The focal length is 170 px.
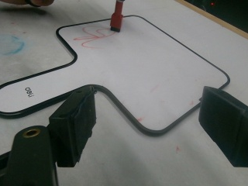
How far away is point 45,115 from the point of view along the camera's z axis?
14.7 centimetres

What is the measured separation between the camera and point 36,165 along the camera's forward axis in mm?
53

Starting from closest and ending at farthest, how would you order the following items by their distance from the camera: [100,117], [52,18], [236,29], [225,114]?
[225,114]
[100,117]
[52,18]
[236,29]

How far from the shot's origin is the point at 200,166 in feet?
0.44

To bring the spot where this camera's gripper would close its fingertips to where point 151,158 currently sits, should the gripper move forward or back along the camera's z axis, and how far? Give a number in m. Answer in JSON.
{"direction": "forward", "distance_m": 0.021}

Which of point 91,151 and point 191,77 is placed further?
point 191,77

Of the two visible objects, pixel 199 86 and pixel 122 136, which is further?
pixel 199 86

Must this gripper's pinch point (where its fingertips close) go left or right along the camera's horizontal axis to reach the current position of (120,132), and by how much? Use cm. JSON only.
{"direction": "left", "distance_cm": 1.9}

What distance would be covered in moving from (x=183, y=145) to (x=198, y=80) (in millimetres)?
94

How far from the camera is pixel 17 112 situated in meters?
0.14

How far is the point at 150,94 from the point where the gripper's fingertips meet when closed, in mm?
66

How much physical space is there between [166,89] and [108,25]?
0.498 feet

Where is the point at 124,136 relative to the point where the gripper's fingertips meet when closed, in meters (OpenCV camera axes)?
(-0.015, 0.030, 0.032)

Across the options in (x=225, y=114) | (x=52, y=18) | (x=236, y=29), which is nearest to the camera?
(x=225, y=114)

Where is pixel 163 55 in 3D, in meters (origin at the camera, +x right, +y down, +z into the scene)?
(0.056, -0.052, 0.231)

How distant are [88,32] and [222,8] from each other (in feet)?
5.62

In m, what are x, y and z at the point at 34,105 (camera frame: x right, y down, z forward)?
(-0.076, 0.011, 0.148)

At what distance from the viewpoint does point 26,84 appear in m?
0.16

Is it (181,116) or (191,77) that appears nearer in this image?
(181,116)

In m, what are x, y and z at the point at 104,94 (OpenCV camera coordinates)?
(-0.020, 0.001, 0.172)

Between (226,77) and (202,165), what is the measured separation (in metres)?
0.14

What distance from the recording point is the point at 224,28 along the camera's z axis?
1.138 ft

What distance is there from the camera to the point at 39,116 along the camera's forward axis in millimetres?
146

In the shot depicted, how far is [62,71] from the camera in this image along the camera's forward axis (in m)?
0.18

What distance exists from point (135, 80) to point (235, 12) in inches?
66.18

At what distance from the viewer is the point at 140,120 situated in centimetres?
15.2

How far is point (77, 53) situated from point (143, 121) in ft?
0.38
